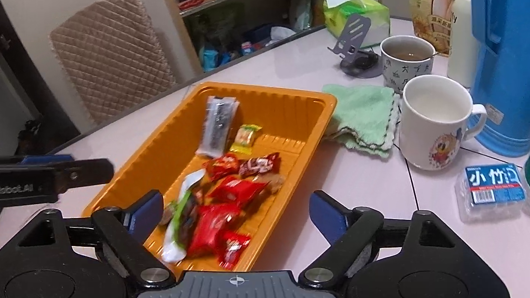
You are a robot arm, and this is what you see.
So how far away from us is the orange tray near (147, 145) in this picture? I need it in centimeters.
35.4
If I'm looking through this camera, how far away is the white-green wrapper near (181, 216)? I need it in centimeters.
29.3
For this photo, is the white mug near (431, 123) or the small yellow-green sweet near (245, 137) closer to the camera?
white mug
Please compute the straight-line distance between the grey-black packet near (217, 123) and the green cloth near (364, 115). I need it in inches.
7.8
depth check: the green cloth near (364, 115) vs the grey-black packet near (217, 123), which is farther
grey-black packet
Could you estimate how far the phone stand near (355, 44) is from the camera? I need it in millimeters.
411
